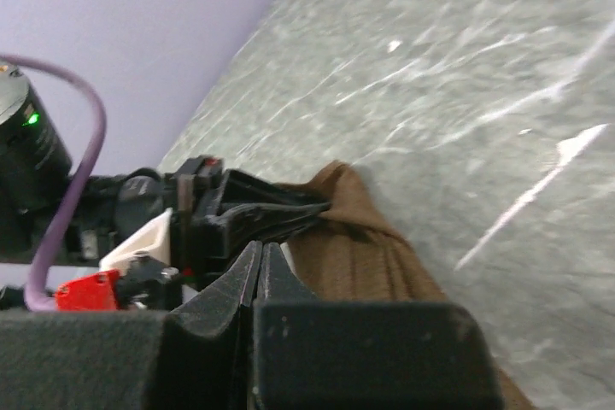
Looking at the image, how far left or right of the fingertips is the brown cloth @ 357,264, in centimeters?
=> right by 5.6 centimeters
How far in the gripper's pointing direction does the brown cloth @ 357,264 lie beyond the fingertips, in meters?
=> roughly 0.044 meters
